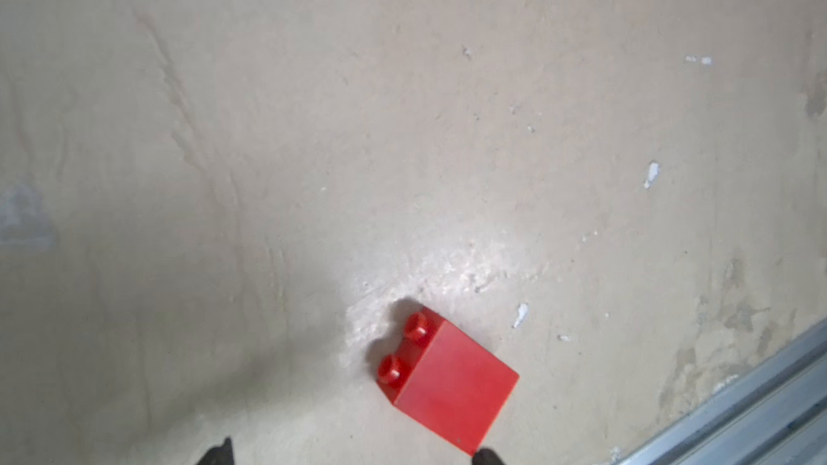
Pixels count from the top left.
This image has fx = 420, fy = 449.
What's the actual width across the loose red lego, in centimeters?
4.1cm wide.
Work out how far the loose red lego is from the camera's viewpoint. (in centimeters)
Around 14.1cm.
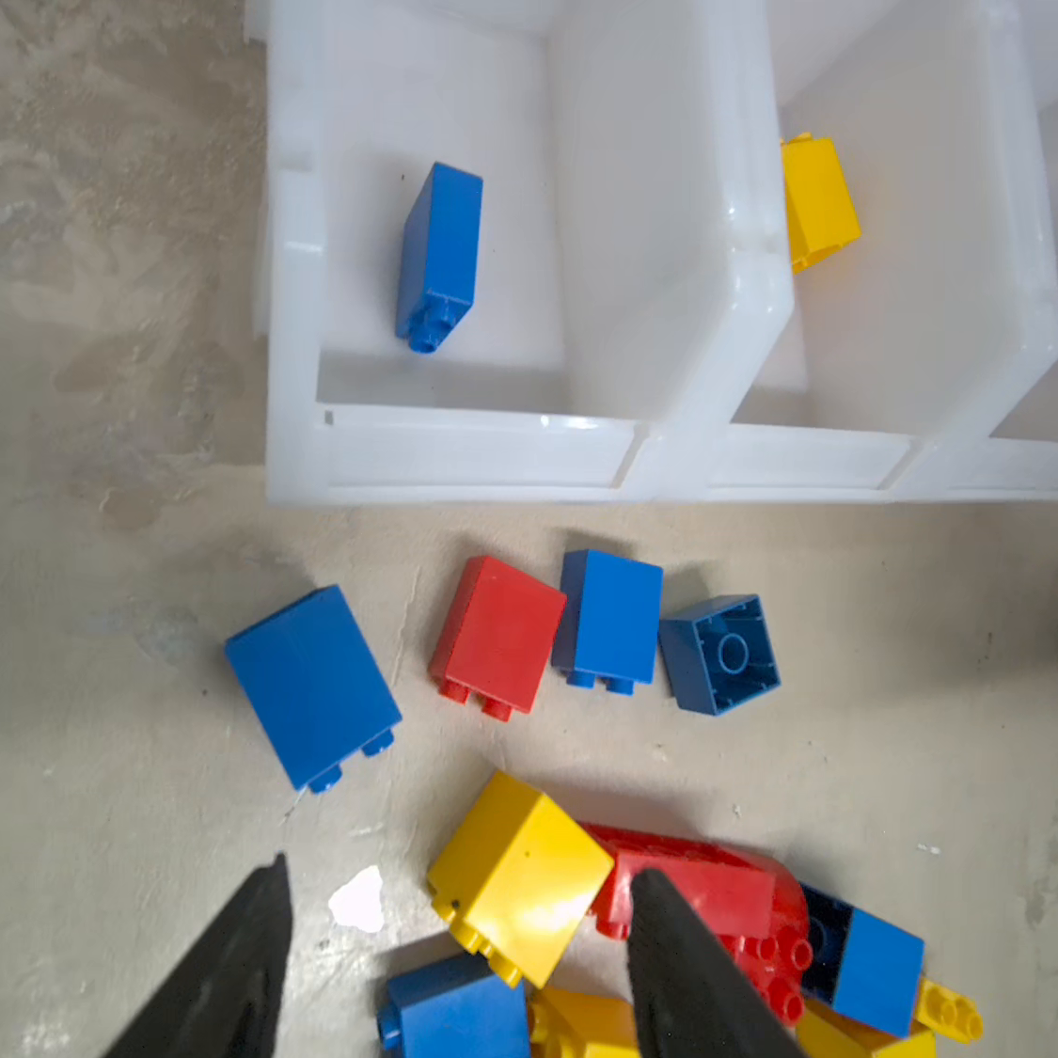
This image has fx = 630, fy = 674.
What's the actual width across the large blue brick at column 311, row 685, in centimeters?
3.1cm wide.
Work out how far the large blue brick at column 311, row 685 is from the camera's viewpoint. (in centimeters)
Around 16.1cm.
